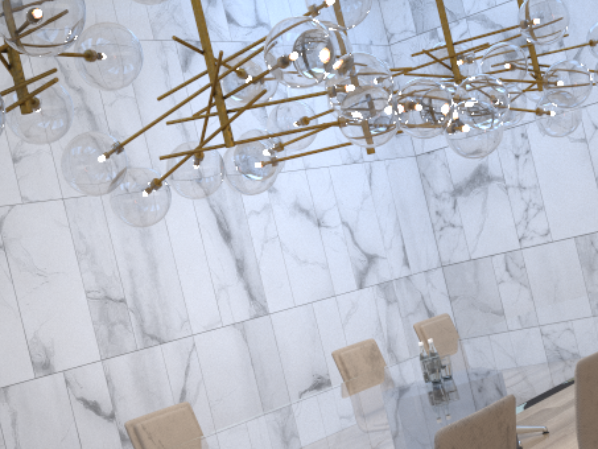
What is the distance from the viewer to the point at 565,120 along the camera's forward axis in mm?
6903

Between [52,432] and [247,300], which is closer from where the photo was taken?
[52,432]

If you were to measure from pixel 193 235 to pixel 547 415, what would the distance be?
3.28m

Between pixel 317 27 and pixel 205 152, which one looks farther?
pixel 205 152

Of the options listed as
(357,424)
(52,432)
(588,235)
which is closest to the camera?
(357,424)

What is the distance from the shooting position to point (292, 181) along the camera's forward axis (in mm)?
11102

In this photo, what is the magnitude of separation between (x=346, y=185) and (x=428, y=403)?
21.7ft

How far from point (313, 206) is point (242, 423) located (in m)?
5.20

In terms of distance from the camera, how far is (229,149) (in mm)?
5799

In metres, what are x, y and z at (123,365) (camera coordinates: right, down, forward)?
(-1.34, 1.08, 9.04)

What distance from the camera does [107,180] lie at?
5.08m

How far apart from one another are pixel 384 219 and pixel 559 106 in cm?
548

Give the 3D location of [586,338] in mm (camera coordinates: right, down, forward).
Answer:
(1557, 618, 6244)

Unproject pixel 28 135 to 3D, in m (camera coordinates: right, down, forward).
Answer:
(-1.11, -0.36, 4.88)

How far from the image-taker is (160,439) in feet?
20.5

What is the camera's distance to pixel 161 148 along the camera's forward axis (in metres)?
9.85

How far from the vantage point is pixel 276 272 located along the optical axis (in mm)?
10645

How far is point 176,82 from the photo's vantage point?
1016cm

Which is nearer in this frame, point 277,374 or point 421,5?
point 277,374

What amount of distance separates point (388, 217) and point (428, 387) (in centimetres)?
647

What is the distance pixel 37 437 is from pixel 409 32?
254 inches

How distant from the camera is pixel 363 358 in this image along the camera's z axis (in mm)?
7785

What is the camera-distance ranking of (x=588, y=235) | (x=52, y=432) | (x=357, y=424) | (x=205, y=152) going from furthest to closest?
(x=588, y=235), (x=52, y=432), (x=205, y=152), (x=357, y=424)
